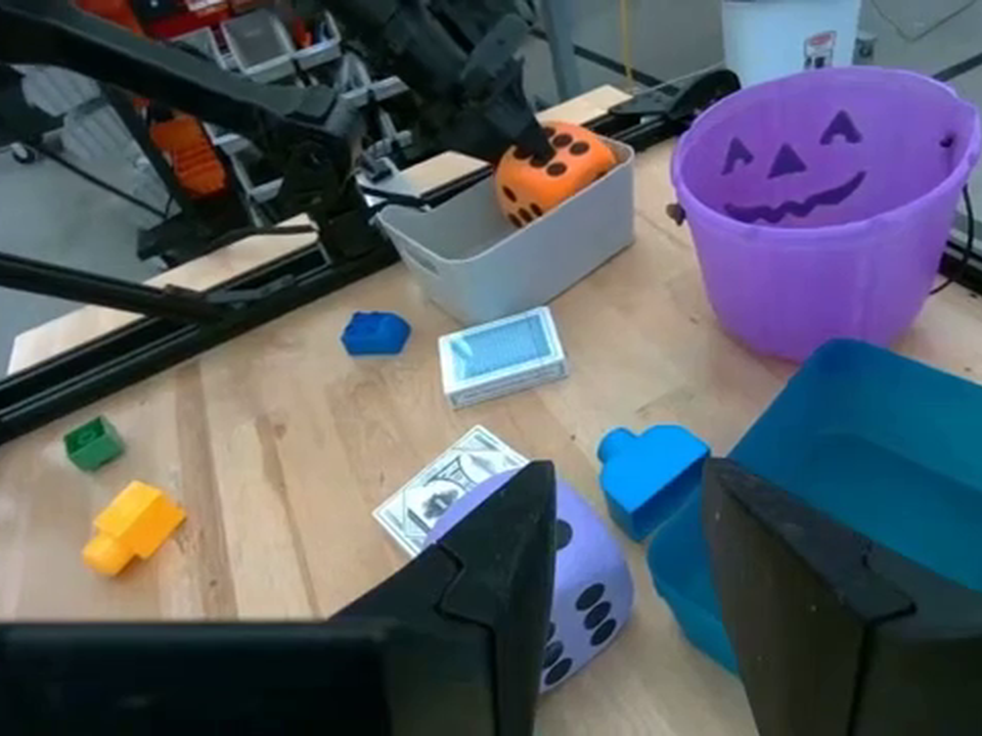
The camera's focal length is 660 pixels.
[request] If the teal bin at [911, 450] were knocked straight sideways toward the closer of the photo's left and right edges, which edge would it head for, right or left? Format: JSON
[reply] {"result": "right"}
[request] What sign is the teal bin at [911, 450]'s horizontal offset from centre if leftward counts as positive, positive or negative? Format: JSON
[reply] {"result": "negative"}
